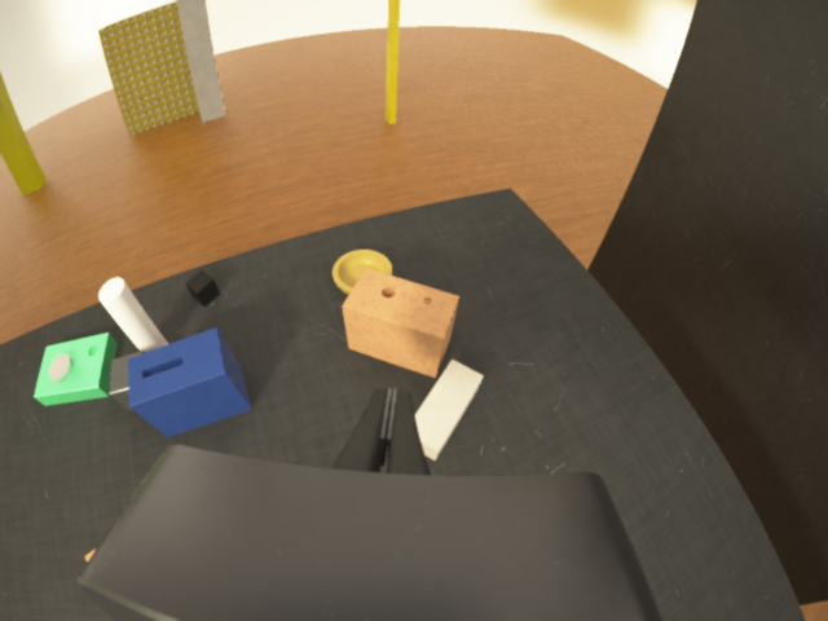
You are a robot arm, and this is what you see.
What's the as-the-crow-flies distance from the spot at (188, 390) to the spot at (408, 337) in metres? 0.16 m
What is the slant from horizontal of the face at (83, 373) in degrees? 0°
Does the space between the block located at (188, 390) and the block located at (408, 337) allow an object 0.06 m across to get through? Yep
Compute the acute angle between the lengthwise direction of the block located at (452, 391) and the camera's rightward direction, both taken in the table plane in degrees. 59°
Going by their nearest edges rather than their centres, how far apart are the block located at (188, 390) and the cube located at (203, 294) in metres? 0.08 m
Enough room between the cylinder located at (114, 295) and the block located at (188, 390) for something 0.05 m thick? Nope
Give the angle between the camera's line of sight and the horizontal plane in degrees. 52°
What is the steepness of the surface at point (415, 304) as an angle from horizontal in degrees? 1°
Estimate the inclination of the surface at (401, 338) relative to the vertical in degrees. 0°
